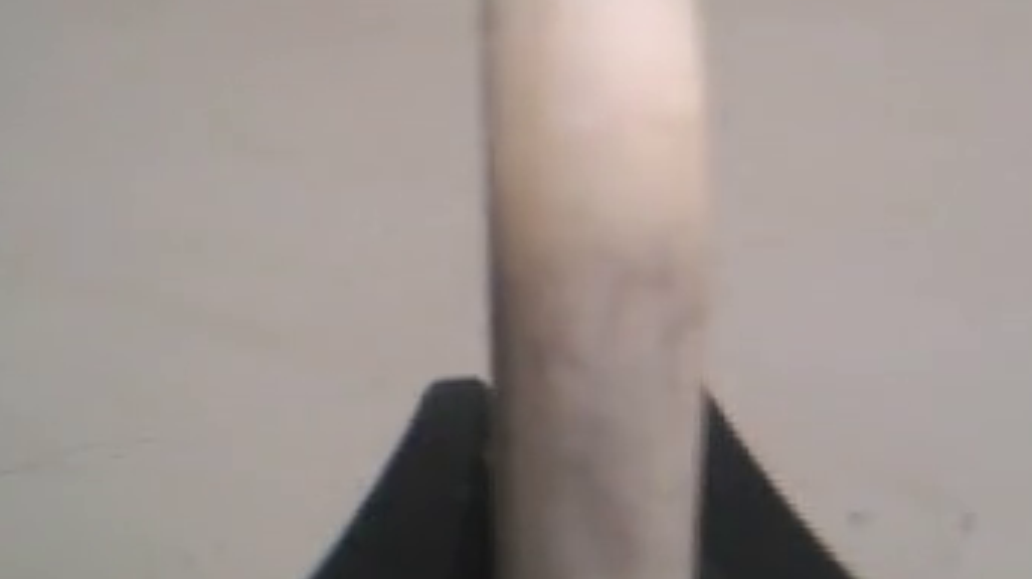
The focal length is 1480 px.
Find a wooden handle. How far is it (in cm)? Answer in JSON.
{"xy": [595, 101], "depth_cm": 7.2}
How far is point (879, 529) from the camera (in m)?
0.301
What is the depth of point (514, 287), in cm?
7.5
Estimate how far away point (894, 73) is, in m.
0.433
